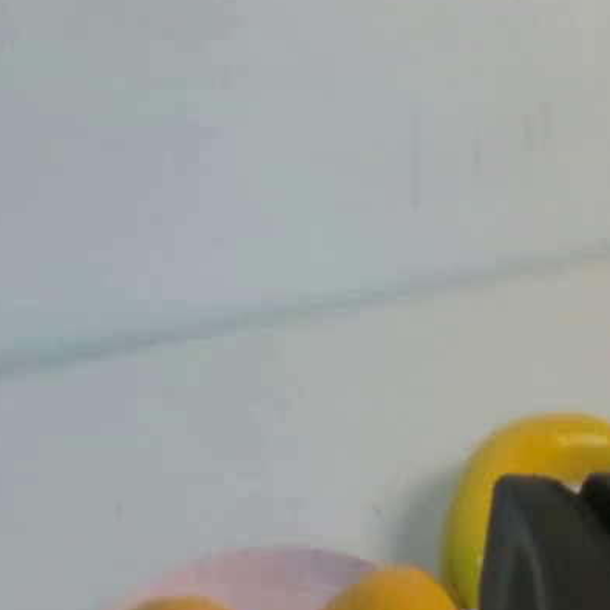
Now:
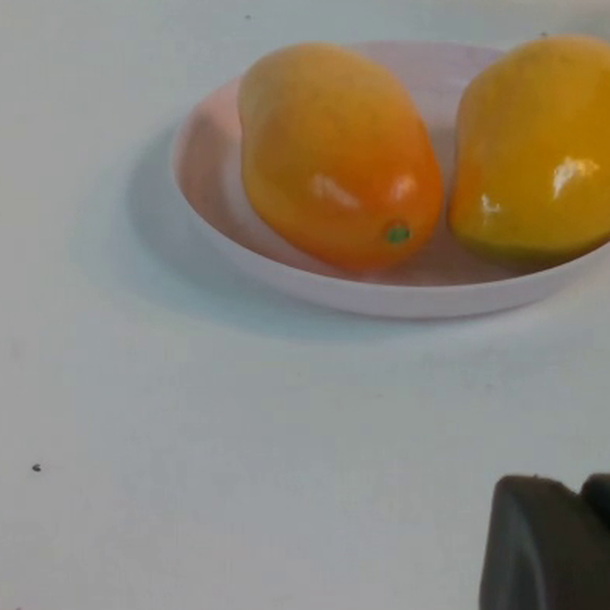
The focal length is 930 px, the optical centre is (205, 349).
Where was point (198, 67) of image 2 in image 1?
[81, 577]
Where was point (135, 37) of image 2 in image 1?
[21, 548]
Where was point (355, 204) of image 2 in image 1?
out of view
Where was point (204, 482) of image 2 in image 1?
out of view
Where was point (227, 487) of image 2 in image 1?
out of view
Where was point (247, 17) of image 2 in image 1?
[122, 514]
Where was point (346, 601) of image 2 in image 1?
out of view
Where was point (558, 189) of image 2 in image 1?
out of view
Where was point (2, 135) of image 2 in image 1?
out of view
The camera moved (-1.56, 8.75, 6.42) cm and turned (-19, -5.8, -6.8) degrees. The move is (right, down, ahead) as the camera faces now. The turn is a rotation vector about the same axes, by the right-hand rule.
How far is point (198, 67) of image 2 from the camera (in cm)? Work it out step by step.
Same point in image 1: (81, 577)
Lens distortion: small
Without the rotation = (81, 577) rotated by (19, 5.8, 6.8) degrees = (171, 254)
Parallax in y = 254 - 67 = 187 px
Pixels from centre = 254 - 349 = -95 px
Depth = (focal length * move down - pixels from centre * move ahead) / parallax = (930 * 8.75 - (-95) * 6.42) / 187 = (8137.5 - (-609.9)) / 187 = 8747.4 / 187 = 46.8 cm
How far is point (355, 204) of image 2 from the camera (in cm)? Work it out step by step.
Same point in image 1: out of view, so can't triangulate
Depth by eye ~ 29.8 cm
